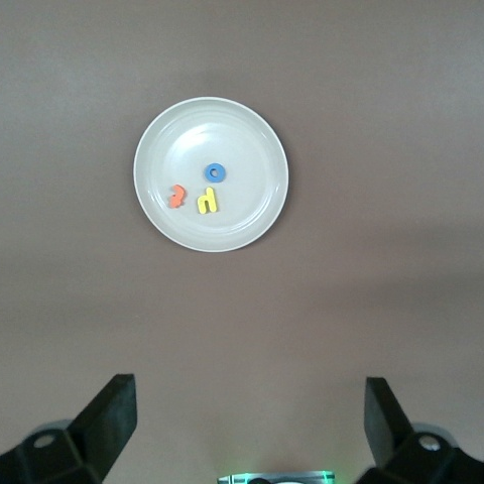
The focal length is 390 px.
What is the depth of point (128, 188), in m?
0.529
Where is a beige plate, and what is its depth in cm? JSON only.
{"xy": [243, 152], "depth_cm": 51.6}
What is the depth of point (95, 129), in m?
0.510
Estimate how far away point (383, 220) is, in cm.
55.0
